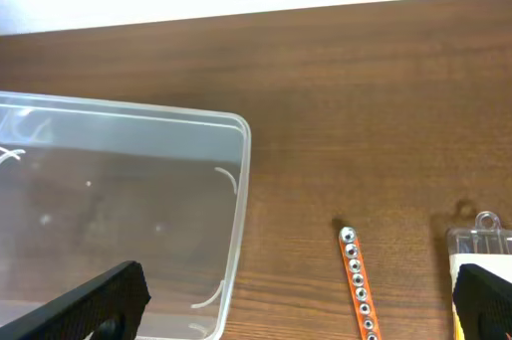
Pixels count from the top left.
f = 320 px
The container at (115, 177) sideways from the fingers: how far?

It comes to 233 mm to the left.

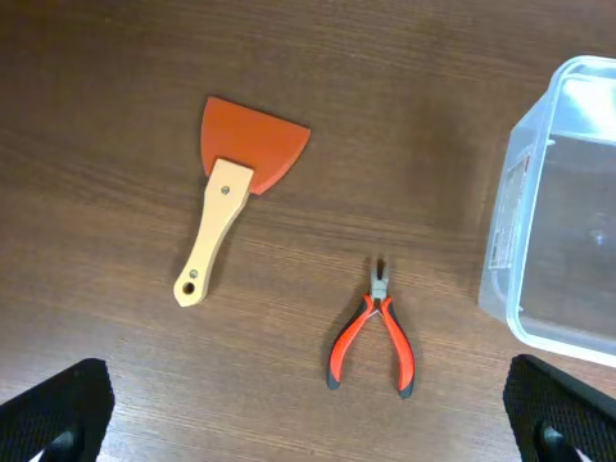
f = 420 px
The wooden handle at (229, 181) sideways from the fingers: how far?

It comes to 71 mm to the left.

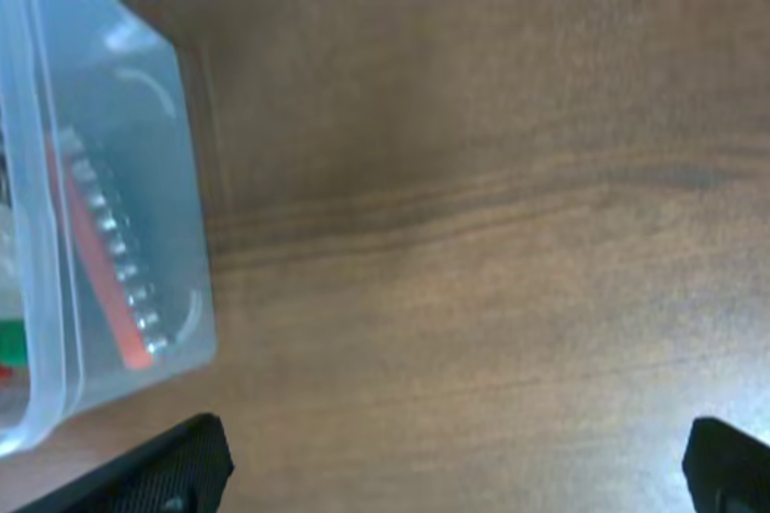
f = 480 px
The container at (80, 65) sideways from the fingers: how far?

It comes to 193 mm to the left.

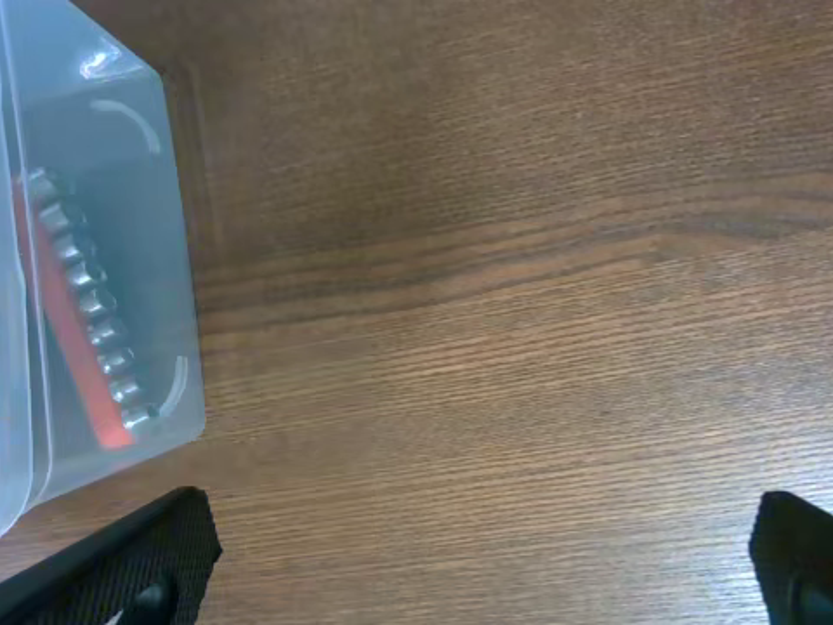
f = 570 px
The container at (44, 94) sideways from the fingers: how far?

It comes to 197 mm to the left.

